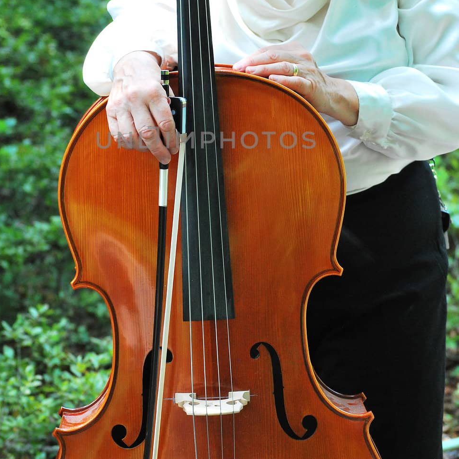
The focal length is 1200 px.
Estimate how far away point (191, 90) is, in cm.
147.2
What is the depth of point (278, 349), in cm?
146.9
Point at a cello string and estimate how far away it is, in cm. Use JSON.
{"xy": [218, 183], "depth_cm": 147.7}
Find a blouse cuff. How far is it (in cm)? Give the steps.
Position in the image: (372, 114)
Edge pixels: (370, 82), (374, 144)
Size in pixels = sqrt((374 - 370)^2 + (144 - 82)^2) = 62 px
Physical size: about 8.0 cm
Depth = focal length * physical size / size in pixels = 1200 * 8.0 / 62 = 154.8 cm
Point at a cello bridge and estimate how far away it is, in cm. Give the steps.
Position in the image: (212, 404)
Edge pixels: (176, 404), (249, 400)
Size in pixels = sqrt((249 - 176)^2 + (404 - 400)^2) = 73 px
Physical size: about 8.8 cm
Depth = focal length * physical size / size in pixels = 1200 * 8.8 / 73 = 144.7 cm
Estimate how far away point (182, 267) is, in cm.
146.8
